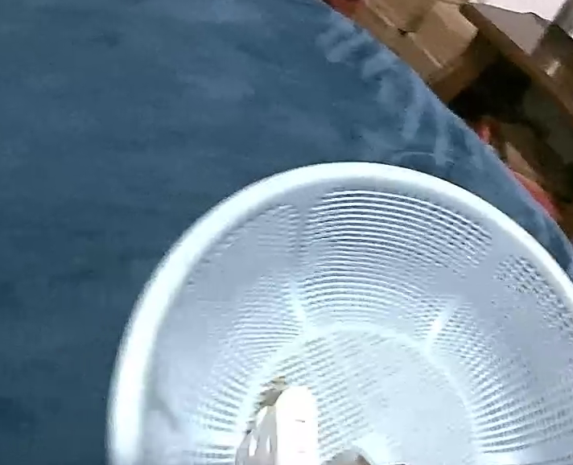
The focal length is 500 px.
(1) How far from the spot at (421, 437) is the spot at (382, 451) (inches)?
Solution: 1.1
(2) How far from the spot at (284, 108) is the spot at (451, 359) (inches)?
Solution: 9.0
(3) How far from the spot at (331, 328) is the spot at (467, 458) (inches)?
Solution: 4.4
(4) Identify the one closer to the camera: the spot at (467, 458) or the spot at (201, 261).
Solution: spot at (201, 261)
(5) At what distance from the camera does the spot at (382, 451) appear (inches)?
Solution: 9.6
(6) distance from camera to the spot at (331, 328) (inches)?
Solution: 11.0
